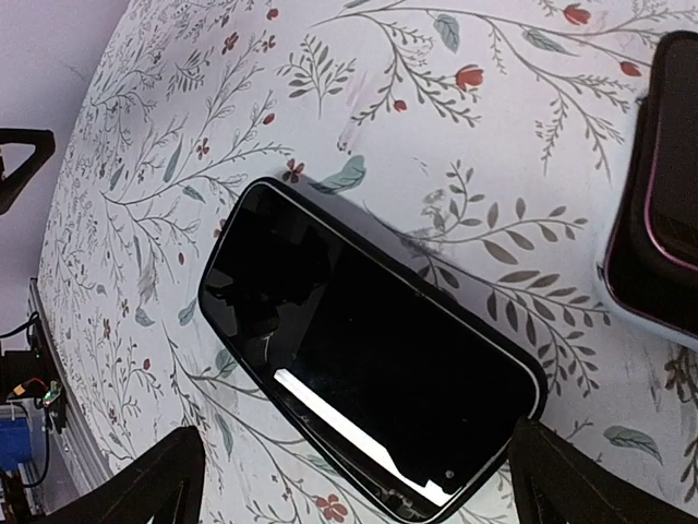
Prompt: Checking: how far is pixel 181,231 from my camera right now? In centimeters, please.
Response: It's 21.4 centimeters away.

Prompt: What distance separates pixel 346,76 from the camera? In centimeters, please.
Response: 15.7 centimeters or so.

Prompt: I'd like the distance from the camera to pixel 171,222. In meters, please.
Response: Close to 0.222 meters.

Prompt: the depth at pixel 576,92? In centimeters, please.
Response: Close to 10.4 centimeters.

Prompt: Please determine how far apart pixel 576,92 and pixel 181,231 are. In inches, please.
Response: About 8.5 inches apart.

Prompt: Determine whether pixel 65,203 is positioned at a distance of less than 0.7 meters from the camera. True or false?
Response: true

